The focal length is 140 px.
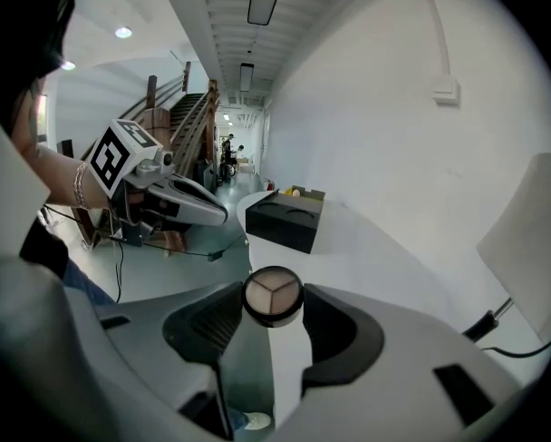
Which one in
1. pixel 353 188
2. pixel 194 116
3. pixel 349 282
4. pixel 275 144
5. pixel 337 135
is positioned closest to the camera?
pixel 349 282

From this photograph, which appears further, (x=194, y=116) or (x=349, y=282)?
(x=194, y=116)

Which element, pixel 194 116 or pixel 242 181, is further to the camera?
pixel 242 181

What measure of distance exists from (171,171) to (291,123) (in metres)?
1.778

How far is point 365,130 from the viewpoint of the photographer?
1.765ft

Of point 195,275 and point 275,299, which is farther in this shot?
point 195,275

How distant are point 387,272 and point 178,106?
15.253 ft

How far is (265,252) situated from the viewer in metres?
0.355

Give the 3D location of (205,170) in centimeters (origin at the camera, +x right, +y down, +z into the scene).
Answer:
(-124.2, -89.4, 217.1)

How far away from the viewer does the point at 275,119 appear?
2.189m

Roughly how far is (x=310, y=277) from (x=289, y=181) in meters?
1.470

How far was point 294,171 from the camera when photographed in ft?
4.792

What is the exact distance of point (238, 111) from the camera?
3.252 meters

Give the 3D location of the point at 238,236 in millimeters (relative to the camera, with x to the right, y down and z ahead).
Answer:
(-459, 194, 1673)

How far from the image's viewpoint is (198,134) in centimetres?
182.6

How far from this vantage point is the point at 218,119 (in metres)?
3.245

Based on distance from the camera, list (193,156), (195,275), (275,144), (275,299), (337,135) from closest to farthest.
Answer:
(275,299), (337,135), (195,275), (193,156), (275,144)

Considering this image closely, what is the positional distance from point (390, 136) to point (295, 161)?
1.083m

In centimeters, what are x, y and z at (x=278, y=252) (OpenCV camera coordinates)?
(0.8, 8.5, 35.9)

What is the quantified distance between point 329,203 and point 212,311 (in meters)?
0.764

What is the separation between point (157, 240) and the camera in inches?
50.57

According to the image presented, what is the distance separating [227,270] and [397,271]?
4.062 feet

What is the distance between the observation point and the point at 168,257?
45.99 inches
